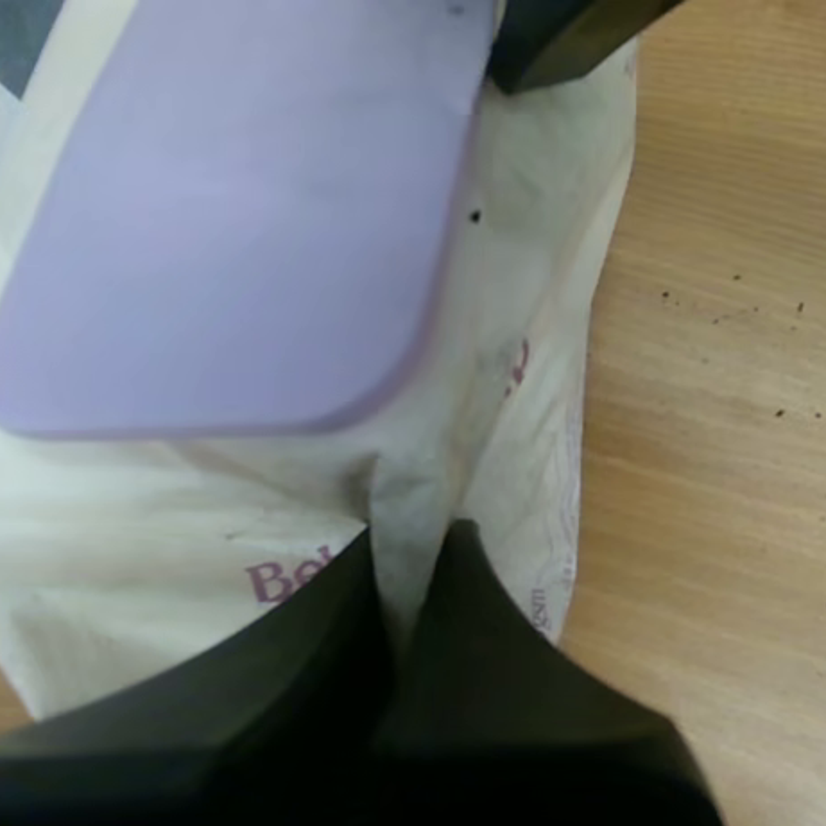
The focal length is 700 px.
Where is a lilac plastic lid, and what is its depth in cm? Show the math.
Position in the image: (232, 264)
Opposite edges: (36, 219), (461, 219)
Size in the image = 461 - 36 = 425 px
Physical size ≈ 6.5 cm
Depth = focal length × physical size / size in the image = 700 × 6.5 / 425 = 10.7 cm
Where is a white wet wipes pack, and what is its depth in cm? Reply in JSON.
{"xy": [95, 563], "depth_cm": 11.7}
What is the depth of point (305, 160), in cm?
10.5
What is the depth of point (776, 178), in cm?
19.2
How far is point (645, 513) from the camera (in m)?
0.156
